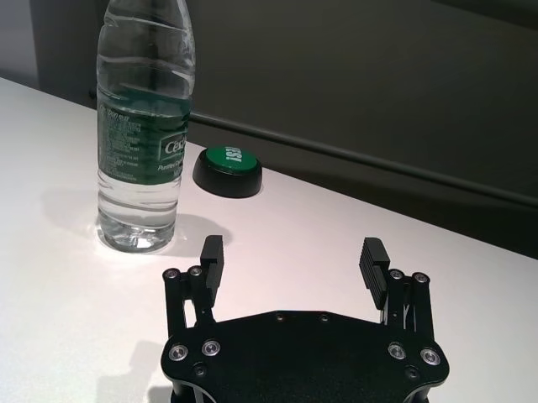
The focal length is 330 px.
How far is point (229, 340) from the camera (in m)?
0.105
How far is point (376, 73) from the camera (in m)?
0.699
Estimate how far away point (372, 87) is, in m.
0.714
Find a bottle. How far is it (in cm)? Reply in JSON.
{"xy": [146, 42], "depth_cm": 19.6}
